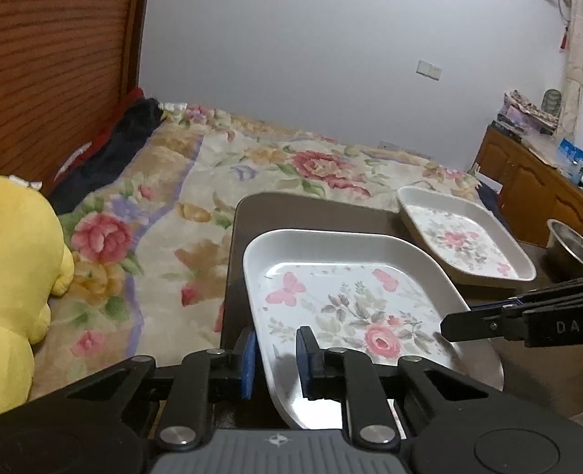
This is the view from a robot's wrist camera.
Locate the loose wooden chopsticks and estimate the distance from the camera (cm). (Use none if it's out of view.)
none

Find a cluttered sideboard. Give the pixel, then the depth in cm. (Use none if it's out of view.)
(564, 187), 131.9 cm

